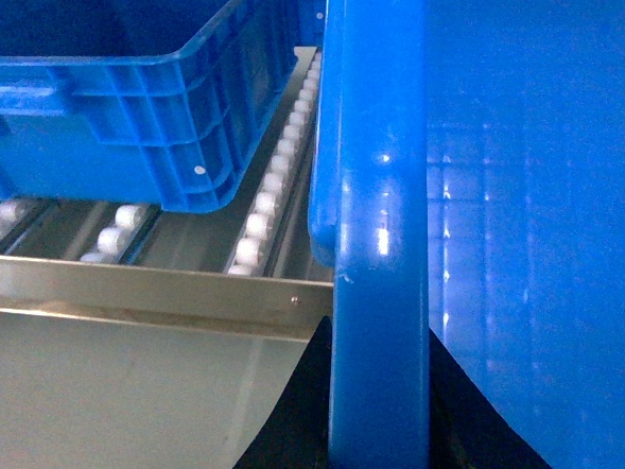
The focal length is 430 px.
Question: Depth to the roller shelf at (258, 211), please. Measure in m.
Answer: ~0.481 m.

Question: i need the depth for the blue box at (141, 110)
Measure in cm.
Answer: ~37.3 cm.

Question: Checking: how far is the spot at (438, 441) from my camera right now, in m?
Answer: ~0.071 m.

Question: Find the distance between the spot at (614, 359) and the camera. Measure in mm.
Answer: ~204 mm.

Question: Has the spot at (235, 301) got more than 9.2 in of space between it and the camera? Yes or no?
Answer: Yes.

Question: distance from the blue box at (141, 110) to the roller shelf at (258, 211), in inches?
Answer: ~6.3 in.

